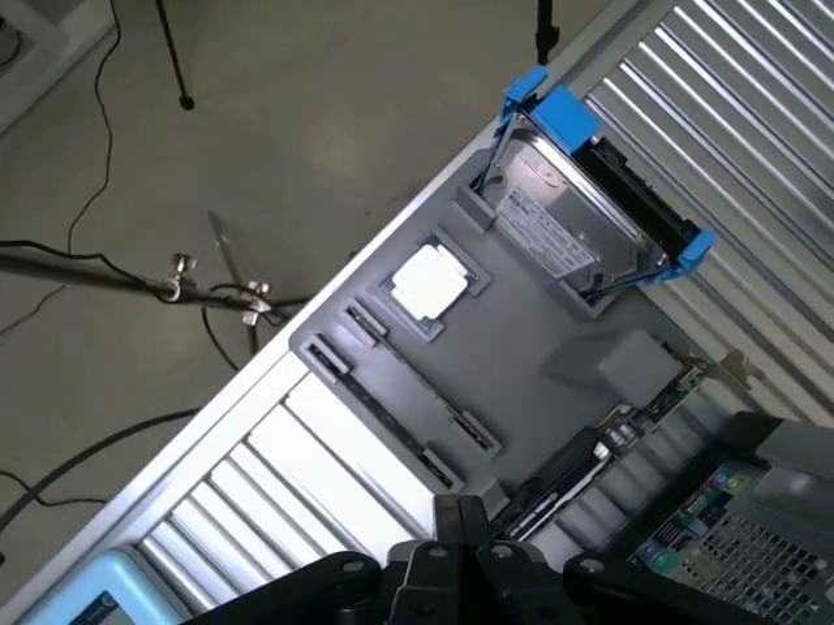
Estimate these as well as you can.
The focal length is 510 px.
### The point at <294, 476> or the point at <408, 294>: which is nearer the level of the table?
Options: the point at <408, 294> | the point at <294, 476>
the point at <294, 476>

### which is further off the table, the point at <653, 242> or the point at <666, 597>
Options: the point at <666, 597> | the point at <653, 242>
the point at <666, 597>

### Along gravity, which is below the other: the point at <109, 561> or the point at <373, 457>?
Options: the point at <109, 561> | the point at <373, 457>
the point at <373, 457>

